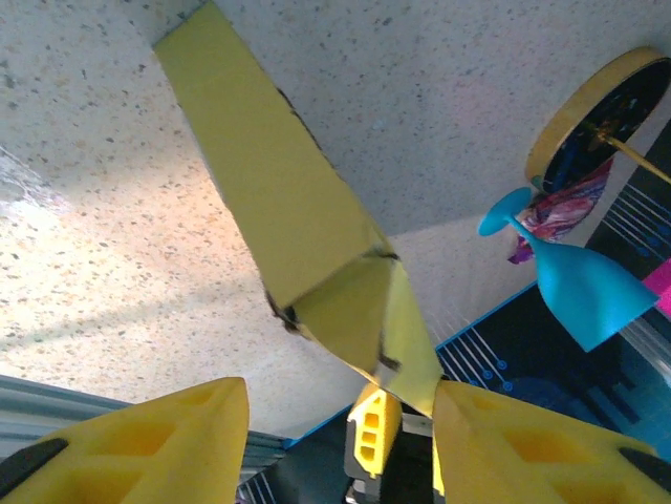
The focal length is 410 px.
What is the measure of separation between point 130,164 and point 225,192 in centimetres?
10.4

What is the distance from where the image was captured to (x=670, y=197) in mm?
605

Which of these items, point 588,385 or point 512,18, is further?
point 588,385

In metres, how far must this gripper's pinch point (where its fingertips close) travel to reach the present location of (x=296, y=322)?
0.02

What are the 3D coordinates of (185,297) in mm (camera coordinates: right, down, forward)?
(-106, 33, 289)

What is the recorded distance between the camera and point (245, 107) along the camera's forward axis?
128 mm

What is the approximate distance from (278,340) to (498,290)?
0.48 meters

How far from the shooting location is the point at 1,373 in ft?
0.82

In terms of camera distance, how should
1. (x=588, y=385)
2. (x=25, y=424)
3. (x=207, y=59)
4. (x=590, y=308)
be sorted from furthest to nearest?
(x=588, y=385) → (x=590, y=308) → (x=25, y=424) → (x=207, y=59)

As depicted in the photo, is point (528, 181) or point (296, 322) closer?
point (296, 322)

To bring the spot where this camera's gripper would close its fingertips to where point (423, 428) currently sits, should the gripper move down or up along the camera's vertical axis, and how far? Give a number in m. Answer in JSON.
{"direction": "down", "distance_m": 0.110}

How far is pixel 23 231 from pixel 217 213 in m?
0.10

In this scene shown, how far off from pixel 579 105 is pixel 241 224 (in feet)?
1.18

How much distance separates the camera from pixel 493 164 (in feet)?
1.23

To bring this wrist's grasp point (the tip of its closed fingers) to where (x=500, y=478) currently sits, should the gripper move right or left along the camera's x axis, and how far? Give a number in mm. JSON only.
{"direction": "right", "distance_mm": 22}

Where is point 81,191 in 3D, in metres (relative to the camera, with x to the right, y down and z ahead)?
(-0.119, -0.028, 0.190)

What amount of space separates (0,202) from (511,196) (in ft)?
1.43

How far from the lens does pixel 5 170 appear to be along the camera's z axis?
16.6 centimetres

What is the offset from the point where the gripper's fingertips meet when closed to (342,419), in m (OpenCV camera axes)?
(0.013, 0.317, 0.759)

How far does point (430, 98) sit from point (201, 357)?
28.3 centimetres

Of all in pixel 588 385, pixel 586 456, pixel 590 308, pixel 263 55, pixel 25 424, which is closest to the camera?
pixel 586 456

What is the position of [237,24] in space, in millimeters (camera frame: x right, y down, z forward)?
(-41, -95, 170)

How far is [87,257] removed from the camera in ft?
0.72

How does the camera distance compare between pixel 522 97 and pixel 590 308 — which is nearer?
pixel 522 97

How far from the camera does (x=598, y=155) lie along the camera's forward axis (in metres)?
0.44

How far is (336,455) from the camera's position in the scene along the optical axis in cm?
82.5

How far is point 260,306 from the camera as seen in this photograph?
1.147 feet
